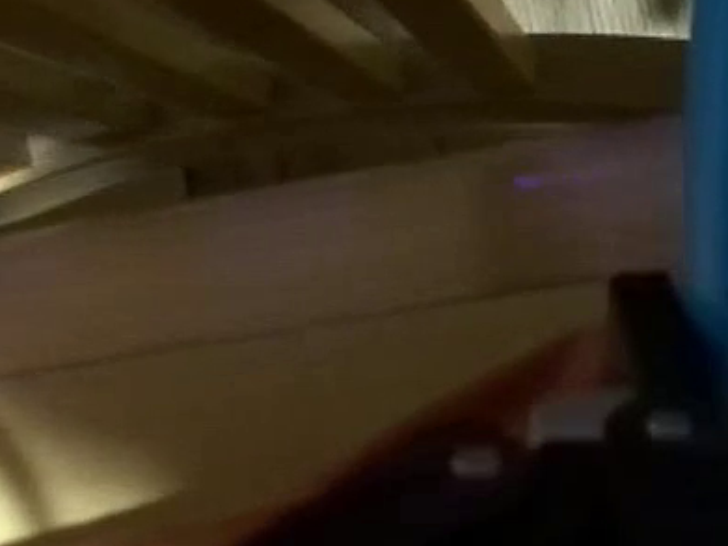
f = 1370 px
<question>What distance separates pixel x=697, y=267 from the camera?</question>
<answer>148 mm from the camera.</answer>
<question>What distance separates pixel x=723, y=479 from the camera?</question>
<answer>115 mm from the camera.</answer>
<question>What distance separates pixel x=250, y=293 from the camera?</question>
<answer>255 mm from the camera.</answer>
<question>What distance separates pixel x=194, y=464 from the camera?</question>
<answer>260 mm from the camera.</answer>
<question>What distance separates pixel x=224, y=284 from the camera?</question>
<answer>256 mm from the camera.</answer>
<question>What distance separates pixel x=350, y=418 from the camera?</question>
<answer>253 mm from the camera.</answer>
